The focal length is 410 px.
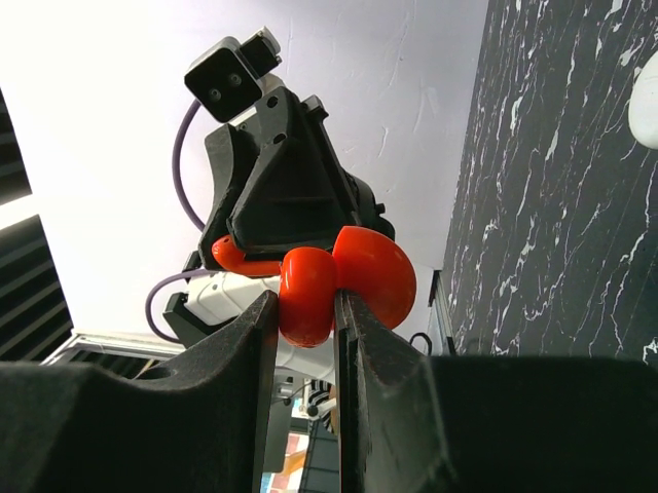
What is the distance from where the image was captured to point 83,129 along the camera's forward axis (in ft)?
2.744

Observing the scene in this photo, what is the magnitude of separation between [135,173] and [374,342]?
902 millimetres

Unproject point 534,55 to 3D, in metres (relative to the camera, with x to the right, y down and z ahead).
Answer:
(0.206, -0.196, 0.403)

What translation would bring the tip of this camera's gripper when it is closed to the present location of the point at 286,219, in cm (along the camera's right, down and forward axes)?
(-1.4, -3.3, 5.6)

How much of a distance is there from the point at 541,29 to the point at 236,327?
1.438ft

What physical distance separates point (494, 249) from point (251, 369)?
45.0 centimetres

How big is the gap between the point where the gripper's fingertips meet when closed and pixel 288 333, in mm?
18

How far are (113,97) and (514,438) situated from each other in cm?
94.1

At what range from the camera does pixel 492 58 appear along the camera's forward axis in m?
0.564

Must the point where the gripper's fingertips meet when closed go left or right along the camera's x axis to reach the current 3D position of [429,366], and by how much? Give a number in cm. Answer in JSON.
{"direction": "right", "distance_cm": 1.8}

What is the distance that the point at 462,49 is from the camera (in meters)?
0.673

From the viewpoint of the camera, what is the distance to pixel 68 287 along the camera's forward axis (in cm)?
103.1

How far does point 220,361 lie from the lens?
79mm

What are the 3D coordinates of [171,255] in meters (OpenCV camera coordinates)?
(-0.371, 0.011, 0.943)

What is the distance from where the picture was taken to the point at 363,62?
70.6cm

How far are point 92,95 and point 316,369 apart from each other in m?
0.700

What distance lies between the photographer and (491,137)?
1.744 feet

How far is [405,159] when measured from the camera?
2.524ft

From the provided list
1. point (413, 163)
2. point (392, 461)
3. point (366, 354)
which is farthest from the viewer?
point (413, 163)

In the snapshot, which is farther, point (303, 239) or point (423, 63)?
point (423, 63)

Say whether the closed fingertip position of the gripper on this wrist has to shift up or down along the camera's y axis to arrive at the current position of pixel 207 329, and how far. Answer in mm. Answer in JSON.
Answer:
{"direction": "down", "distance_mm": 78}

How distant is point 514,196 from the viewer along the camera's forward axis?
1.389 ft

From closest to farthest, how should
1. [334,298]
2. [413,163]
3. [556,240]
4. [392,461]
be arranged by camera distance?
[392,461] → [334,298] → [556,240] → [413,163]

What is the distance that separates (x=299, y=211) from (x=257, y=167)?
0.031 m

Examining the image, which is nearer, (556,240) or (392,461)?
(392,461)

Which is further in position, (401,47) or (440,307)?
(440,307)

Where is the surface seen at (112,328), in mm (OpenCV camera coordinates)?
(-579, 207, 1070)
